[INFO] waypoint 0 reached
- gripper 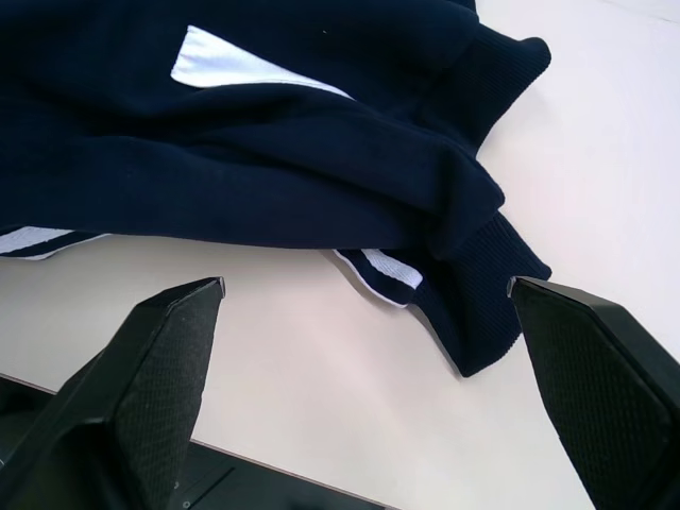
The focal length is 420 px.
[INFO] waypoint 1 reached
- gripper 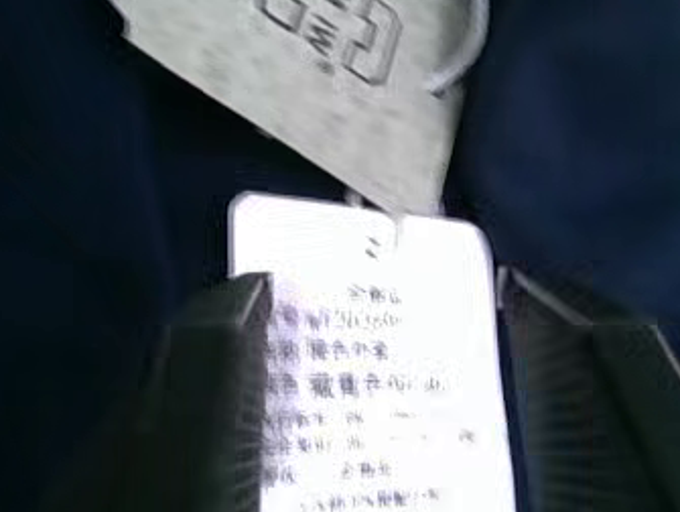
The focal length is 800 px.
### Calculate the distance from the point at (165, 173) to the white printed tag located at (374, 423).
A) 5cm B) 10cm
A)

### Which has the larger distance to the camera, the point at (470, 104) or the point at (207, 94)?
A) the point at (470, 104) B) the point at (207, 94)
A)

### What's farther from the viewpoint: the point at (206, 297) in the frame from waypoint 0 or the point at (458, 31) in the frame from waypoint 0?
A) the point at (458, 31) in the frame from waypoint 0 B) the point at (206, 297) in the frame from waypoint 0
A)

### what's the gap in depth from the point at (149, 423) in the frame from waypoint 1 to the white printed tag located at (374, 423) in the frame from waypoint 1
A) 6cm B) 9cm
A)

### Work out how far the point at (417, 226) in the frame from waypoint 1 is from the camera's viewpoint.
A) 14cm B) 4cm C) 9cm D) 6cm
A)

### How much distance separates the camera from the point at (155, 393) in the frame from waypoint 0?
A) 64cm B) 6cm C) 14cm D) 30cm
B)

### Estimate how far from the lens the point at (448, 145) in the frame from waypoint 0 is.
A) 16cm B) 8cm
A)

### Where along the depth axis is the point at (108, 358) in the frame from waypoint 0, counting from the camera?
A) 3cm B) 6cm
B)

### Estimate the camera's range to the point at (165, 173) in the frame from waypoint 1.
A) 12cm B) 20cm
A)

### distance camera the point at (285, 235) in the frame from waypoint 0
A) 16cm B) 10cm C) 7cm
A)

